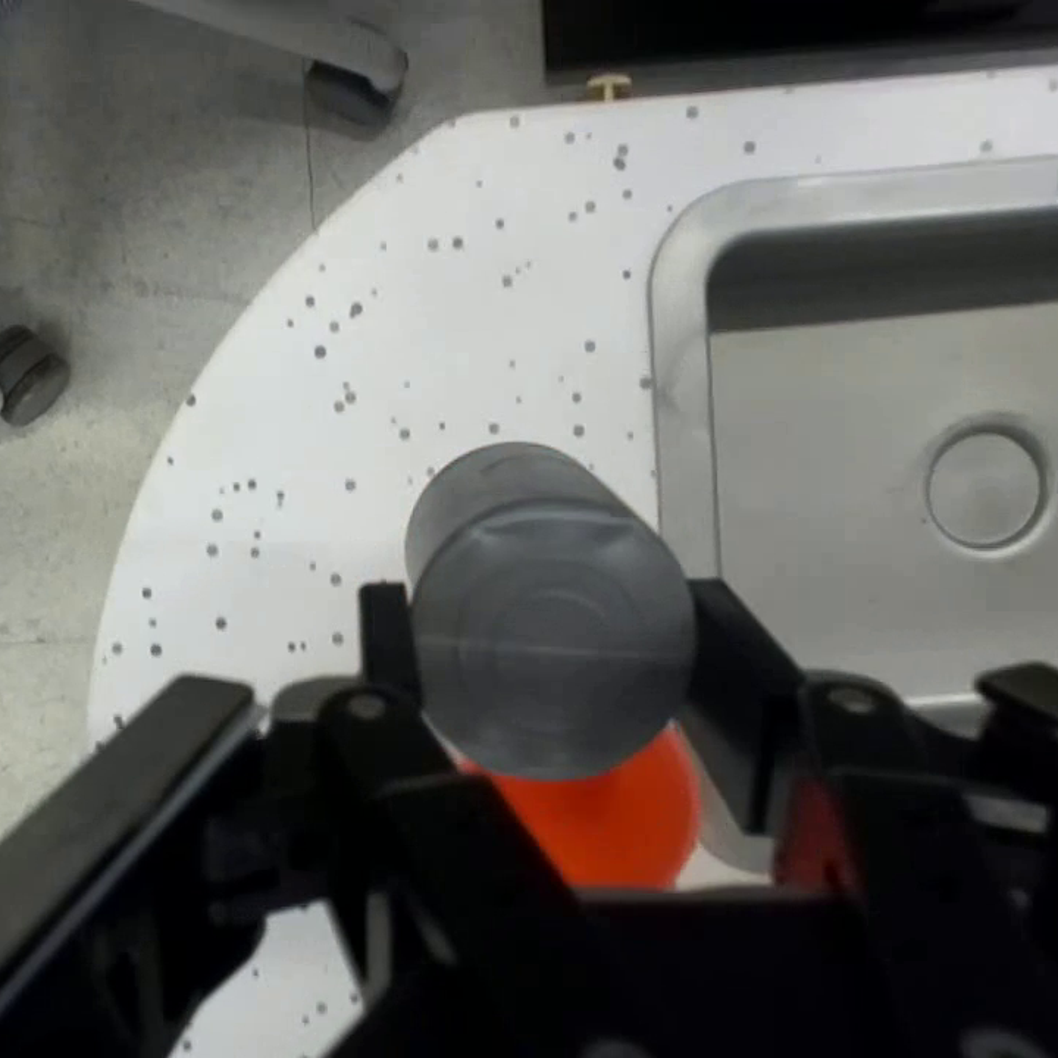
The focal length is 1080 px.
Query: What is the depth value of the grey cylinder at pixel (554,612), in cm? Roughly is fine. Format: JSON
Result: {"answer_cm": 15}
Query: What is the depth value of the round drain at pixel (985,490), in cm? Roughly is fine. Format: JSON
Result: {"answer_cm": 35}
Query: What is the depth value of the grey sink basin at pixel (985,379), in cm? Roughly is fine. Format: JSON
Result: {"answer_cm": 35}
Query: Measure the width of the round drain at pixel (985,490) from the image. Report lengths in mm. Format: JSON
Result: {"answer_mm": 38}
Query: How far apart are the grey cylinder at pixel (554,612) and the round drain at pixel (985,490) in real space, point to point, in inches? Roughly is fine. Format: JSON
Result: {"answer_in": 10}
